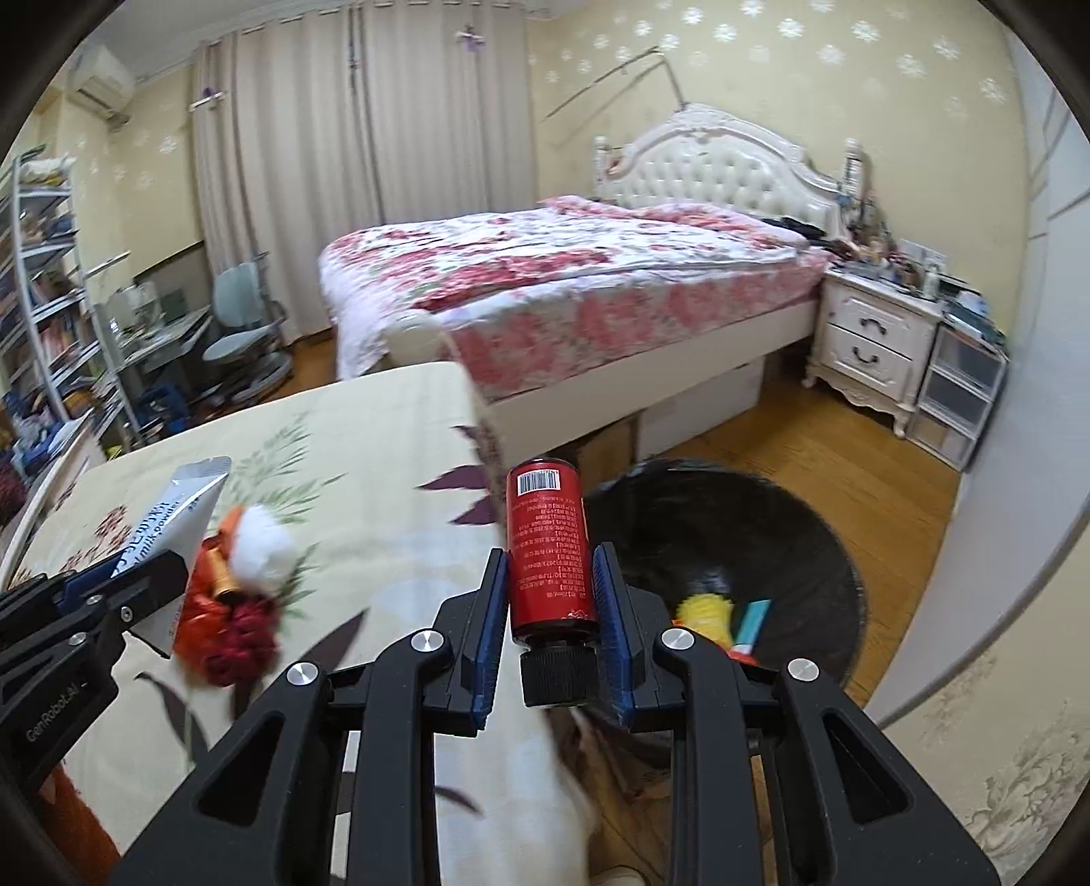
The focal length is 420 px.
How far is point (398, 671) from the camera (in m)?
0.066
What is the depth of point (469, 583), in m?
0.223
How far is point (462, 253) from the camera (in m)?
1.018
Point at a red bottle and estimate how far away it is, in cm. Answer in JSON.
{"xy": [554, 619], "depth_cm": 9.6}
